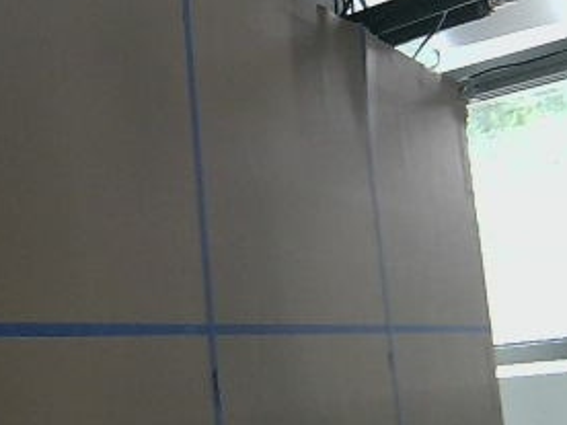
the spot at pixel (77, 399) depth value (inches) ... 27.6
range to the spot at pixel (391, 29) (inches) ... 54.7
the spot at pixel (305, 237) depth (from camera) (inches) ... 41.8
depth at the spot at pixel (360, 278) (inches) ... 45.9
